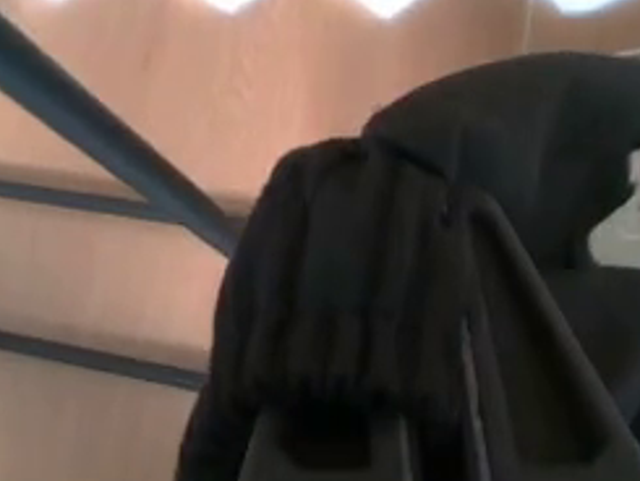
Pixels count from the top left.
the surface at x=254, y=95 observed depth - 94.3 cm
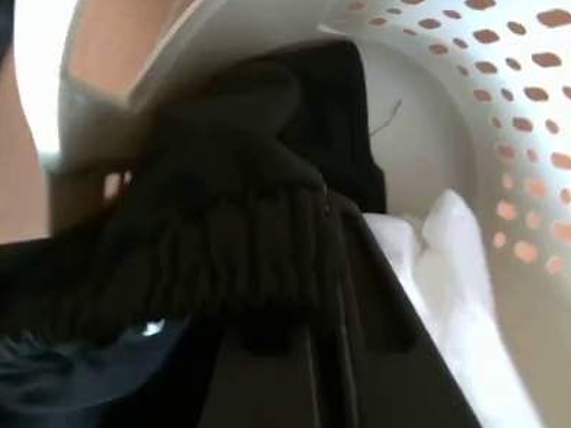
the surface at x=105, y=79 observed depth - 45.1 cm
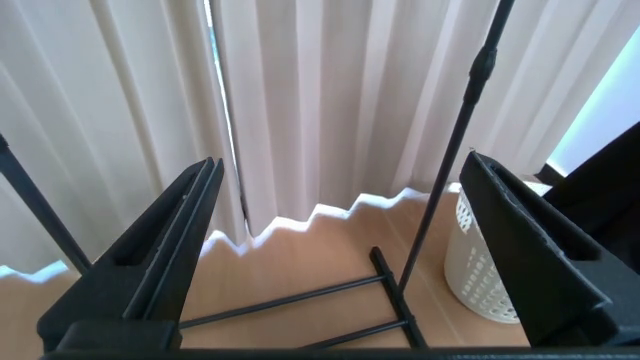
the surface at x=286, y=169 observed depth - 111.7 cm
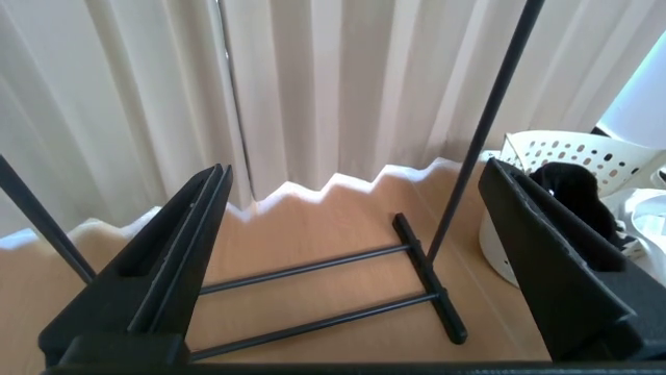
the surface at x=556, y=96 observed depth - 119.9 cm
